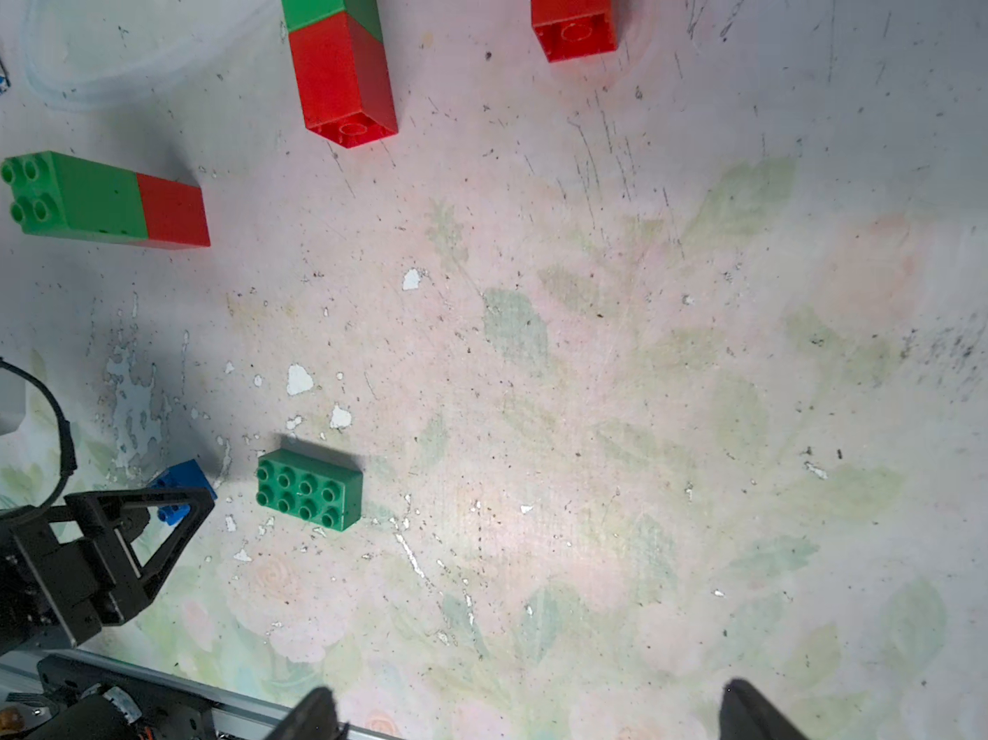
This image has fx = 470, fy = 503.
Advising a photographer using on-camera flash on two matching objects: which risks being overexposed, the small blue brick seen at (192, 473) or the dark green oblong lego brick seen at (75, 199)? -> the dark green oblong lego brick
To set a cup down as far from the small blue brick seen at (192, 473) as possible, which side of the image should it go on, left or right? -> right
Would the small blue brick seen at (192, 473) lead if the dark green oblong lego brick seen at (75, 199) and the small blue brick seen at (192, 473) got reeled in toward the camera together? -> no
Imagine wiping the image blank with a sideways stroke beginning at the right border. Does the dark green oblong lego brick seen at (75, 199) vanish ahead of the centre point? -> no
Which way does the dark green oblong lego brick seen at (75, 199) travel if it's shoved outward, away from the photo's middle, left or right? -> left
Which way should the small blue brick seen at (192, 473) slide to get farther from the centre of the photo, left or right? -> left
